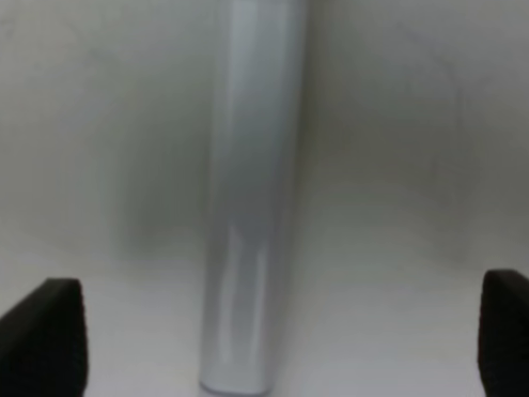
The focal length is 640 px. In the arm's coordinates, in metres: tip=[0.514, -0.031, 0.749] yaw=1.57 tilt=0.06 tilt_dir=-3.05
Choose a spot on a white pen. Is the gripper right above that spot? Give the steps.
White pen: pixel (254, 151)
Where the gripper would land: (281, 252)
Offset right in the image ≈ -0.005 m
Offset up in the image ≈ 0.023 m
Image right, in the arm's axes = (cos(yaw), sin(yaw)) = (cos(1.57), sin(1.57)) = (0.001, 1.000)
Image up, in the arm's axes = (-sin(yaw), cos(yaw)) = (-1.000, 0.001)
Move = offset right × image right + offset up × image up = -0.005 × (0.001, 1.000) + 0.023 × (-1.000, 0.001) = (-0.023, -0.005) m
Target = tip + move = (0.514, -0.031) + (-0.023, -0.005) = (0.491, -0.036) m
Length of the move = √((-0.023)² + (-0.005)²) = 0.024 m
Lined up (within 0.02 m)? 0.024 ≥ 0.02, so no
